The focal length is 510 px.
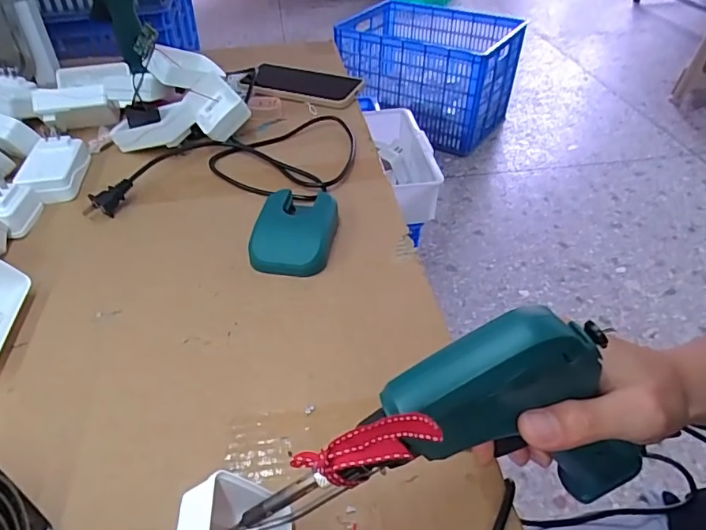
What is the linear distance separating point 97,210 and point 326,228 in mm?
224

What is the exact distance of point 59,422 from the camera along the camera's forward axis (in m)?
0.31

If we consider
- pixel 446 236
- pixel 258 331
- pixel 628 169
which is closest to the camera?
pixel 258 331

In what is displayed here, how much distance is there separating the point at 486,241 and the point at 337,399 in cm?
137.9

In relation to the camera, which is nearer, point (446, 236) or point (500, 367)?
point (500, 367)

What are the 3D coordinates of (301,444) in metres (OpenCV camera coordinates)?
(-0.031, 0.107, 0.303)

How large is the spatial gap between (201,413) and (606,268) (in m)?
1.50

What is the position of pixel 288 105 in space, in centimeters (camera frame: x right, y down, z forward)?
(-8.3, -20.2, 64.0)

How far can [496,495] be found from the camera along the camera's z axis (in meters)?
0.28

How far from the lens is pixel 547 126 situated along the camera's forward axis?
2245 millimetres

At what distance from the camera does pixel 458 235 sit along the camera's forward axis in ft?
5.48

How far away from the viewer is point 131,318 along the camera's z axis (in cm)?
38.0

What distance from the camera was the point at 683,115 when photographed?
90.33 inches

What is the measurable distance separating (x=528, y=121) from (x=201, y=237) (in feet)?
6.96

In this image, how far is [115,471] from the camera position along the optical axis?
29.1 cm

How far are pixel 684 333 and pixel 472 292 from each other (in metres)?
0.53

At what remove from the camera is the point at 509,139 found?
215.9 centimetres

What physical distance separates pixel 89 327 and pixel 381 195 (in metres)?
0.28

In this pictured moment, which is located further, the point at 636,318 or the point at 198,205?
the point at 636,318

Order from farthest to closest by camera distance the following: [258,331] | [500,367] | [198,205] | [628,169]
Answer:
1. [628,169]
2. [198,205]
3. [258,331]
4. [500,367]

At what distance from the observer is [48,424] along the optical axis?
0.31 metres

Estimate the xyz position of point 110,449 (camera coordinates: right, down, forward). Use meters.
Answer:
(-0.149, 0.113, 0.301)

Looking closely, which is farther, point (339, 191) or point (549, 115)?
point (549, 115)
